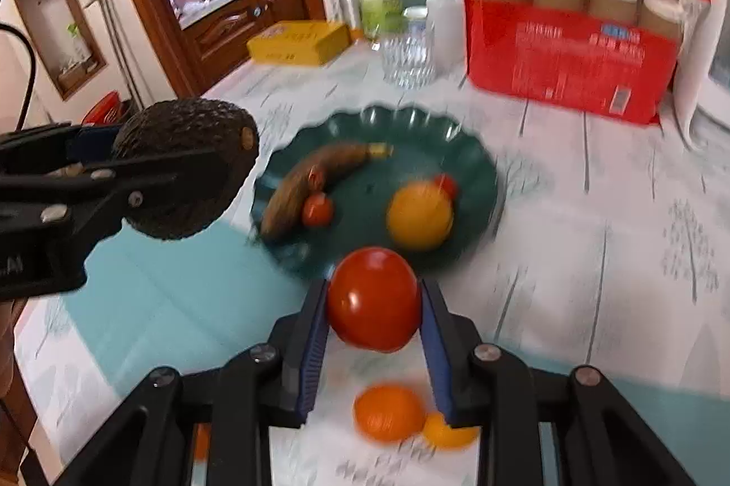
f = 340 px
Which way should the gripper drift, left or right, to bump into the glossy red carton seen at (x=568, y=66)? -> right
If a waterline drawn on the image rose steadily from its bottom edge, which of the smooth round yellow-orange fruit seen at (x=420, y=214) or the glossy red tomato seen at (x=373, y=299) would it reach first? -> the glossy red tomato
